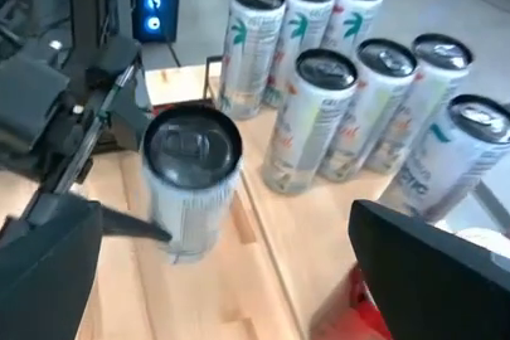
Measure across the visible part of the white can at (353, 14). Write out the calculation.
Physical span ≈ 4.4 cm
Endpoints: (334, 8), (372, 21)
Span in the image = sqrt((372 - 334)^2 + (21 - 8)^2) = 40 px
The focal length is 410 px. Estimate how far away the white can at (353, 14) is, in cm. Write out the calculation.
Depth = focal length * physical span / span in the image = 410 * 4.4 / 40 = 45.1 cm
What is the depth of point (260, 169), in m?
0.47
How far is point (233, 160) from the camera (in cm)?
21.9
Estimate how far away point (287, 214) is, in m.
0.43
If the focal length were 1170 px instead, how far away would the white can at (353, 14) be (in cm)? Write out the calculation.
Depth = focal length * physical span / span in the image = 1170 * 4.4 / 40 = 128.7 cm
